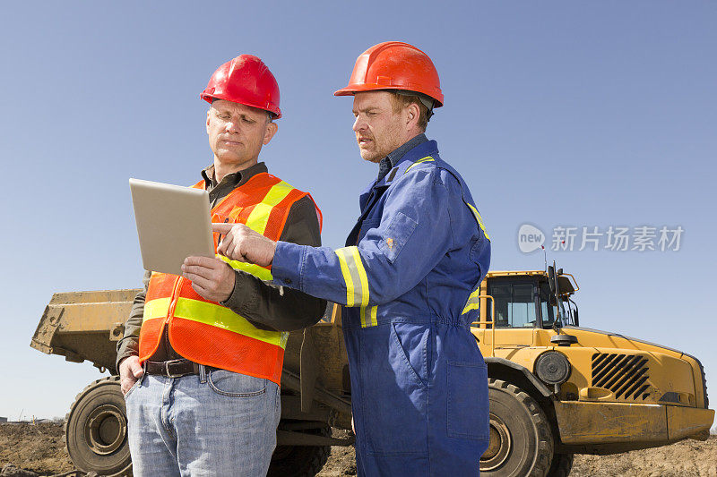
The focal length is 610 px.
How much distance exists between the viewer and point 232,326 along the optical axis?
227 centimetres

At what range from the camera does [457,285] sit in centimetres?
212

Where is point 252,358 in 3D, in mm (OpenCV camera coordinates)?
(-388, 439, 2234)

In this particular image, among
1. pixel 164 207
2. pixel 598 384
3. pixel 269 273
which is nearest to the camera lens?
pixel 164 207

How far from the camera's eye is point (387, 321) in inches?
80.5

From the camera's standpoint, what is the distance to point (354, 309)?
2.15 m

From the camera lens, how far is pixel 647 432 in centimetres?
657

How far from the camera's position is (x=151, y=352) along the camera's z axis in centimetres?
231

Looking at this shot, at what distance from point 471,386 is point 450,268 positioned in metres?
0.40

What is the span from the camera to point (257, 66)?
2.79 m

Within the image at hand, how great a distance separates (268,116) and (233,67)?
0.86 feet

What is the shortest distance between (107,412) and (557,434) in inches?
206

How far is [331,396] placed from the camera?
603 centimetres

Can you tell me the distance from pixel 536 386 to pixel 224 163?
17.0ft

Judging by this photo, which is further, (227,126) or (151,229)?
(227,126)

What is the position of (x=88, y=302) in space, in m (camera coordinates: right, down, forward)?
(-3.27, 0.77, 7.41)

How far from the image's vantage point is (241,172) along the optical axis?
2.62 m

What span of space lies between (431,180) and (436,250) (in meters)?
0.24

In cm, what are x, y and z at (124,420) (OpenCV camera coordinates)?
(-271, 210, 707)

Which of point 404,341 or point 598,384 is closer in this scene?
point 404,341

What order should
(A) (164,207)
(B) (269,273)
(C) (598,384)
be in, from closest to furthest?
1. (A) (164,207)
2. (B) (269,273)
3. (C) (598,384)

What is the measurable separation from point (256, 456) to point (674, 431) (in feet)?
19.5

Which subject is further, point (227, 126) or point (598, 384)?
point (598, 384)
